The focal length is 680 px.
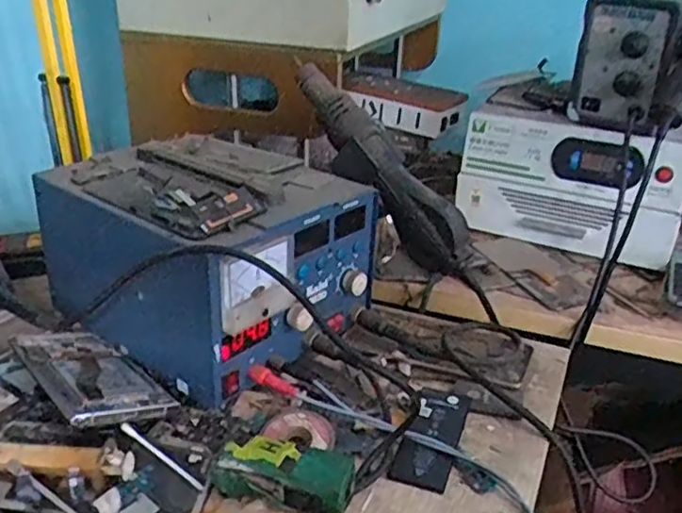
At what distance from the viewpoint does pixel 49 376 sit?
48.4 cm

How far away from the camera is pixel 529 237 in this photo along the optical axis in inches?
32.29

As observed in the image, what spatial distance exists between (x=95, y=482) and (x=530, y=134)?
0.600 m

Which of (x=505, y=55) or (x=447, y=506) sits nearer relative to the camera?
(x=447, y=506)

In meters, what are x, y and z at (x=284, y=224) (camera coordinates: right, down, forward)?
(-0.042, -0.023, 0.501)

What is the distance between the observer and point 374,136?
0.598 metres

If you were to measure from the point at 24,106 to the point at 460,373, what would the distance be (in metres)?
0.613

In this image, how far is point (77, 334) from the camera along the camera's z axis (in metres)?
0.577

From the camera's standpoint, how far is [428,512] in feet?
1.406

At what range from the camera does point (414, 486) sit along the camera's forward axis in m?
0.449

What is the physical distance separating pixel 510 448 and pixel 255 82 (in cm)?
46.7

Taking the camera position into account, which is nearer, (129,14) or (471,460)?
(471,460)

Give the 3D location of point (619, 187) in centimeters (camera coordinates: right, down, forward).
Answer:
(30.0, -7.5, 73.3)

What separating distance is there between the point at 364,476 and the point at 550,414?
0.522ft

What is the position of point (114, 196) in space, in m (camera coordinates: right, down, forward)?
(-0.174, -0.046, 0.521)

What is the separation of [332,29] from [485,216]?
30.5cm

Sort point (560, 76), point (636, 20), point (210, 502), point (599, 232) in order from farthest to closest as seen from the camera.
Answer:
point (560, 76), point (599, 232), point (636, 20), point (210, 502)

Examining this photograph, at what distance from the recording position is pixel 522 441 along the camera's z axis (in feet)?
1.610

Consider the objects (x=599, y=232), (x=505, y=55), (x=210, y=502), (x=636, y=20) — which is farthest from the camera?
(x=505, y=55)

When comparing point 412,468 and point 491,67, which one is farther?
point 491,67

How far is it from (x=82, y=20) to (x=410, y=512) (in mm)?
692

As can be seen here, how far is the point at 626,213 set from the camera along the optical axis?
2.406ft

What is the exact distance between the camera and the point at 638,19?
26.86 inches
